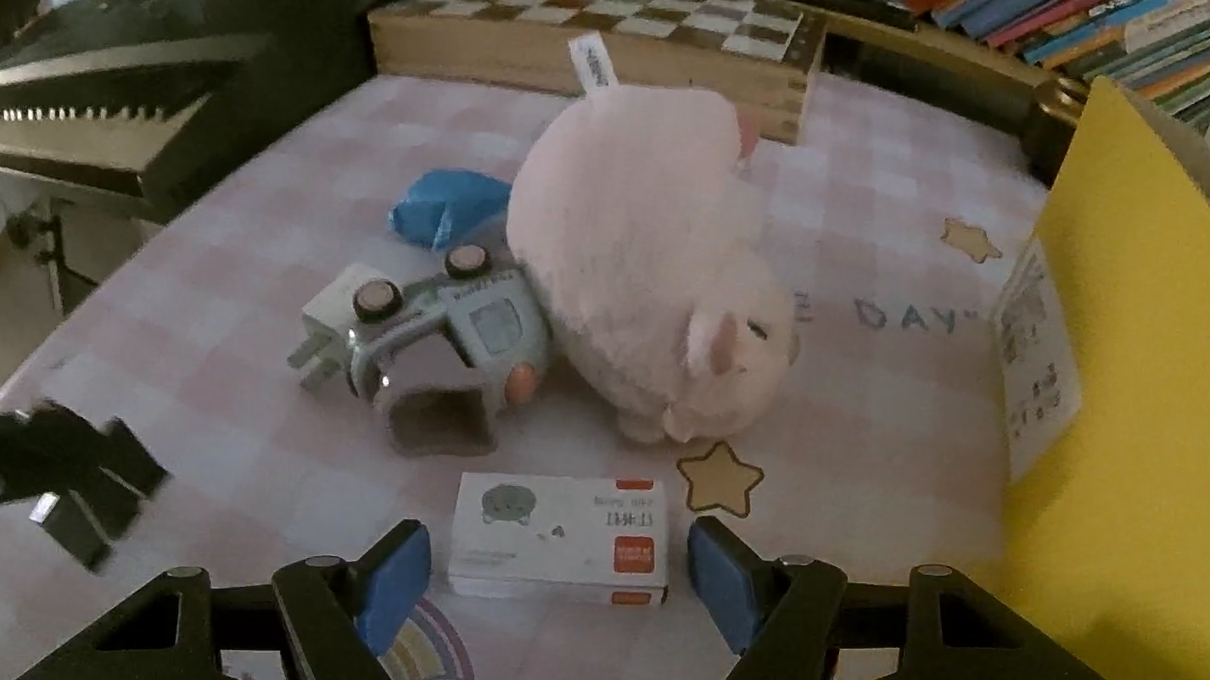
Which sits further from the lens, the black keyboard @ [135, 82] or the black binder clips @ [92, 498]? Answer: The black keyboard.
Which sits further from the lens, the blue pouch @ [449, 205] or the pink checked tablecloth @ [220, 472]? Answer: The blue pouch.
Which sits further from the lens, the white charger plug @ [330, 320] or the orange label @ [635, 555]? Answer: The white charger plug.
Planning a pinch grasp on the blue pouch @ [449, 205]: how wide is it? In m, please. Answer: ~0.043 m.
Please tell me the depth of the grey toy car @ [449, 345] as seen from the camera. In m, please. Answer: ~0.172 m.
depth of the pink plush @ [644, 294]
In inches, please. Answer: ~6.4 in.
